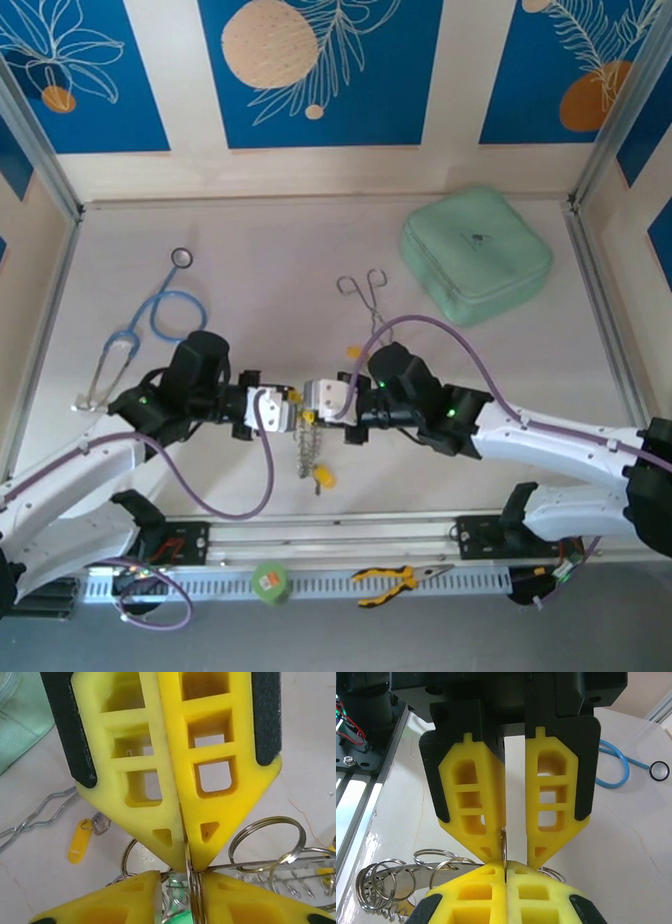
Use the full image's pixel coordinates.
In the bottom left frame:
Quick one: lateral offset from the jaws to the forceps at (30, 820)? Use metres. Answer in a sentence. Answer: The arm's lateral step to align the jaws with the forceps at (30, 820) is 0.187 m to the left.
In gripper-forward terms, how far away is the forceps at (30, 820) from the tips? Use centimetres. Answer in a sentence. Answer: Looking down the gripper's axis, the fingertips are behind the forceps at (30, 820) by 24.2 cm.
